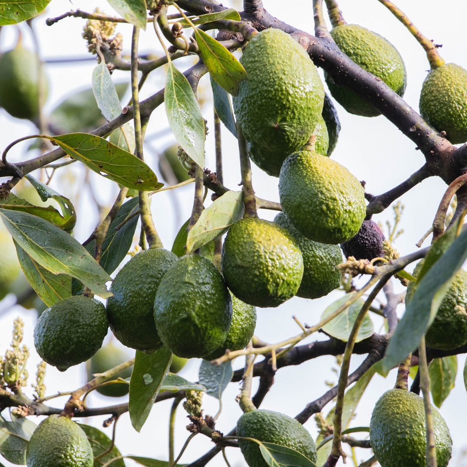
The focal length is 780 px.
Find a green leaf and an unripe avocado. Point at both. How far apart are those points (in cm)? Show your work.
Green leaf: pixel (109, 160), depth ≈ 65.5 cm
Unripe avocado: pixel (278, 93), depth ≈ 59.8 cm
Gap across the image ≈ 14.7 cm
Depth gap = 65.5 − 59.8 = 5.7 cm
Straight-line distance = √(gap across the image² + depth gap²) = √(14.7² + 5.7²) = 15.8 cm
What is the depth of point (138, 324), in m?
0.59
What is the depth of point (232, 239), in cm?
59.0
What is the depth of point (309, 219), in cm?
59.5
